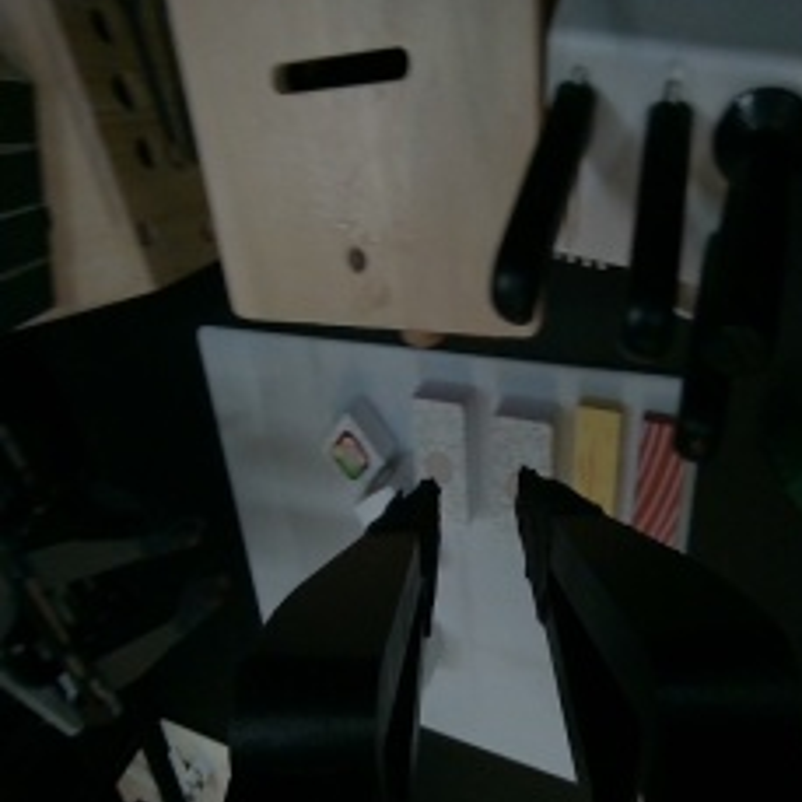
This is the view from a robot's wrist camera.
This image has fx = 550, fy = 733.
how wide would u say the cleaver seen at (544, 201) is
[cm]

1.1

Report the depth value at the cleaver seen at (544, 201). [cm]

13.8

